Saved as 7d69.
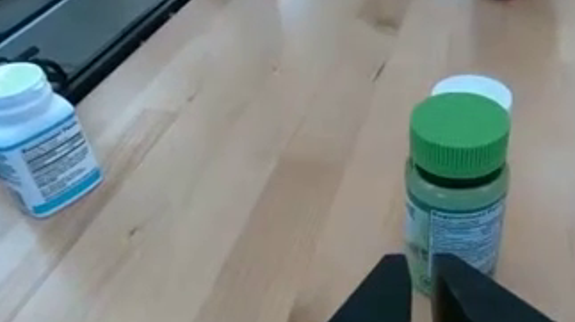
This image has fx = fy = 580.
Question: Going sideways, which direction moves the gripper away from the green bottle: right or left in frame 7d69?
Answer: Left.

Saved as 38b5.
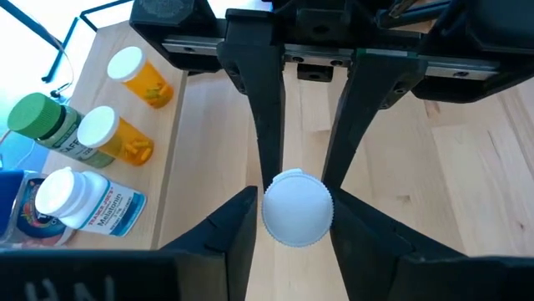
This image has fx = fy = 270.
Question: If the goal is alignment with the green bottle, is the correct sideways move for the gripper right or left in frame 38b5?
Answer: Left.

